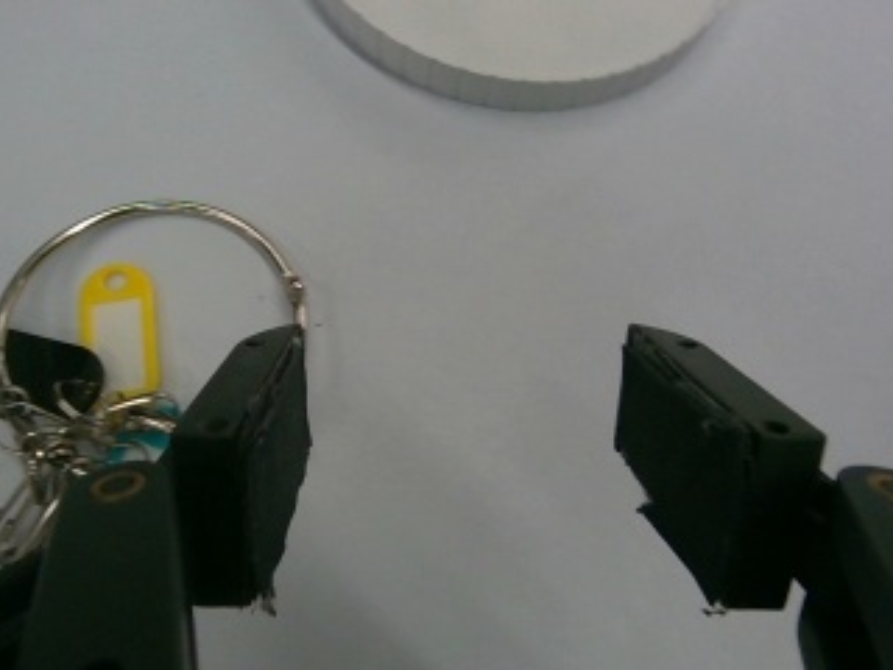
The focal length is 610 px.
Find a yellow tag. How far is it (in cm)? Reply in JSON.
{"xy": [118, 330], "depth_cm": 18.3}
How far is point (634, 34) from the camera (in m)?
0.209
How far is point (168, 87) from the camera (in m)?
0.206
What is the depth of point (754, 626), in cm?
17.8
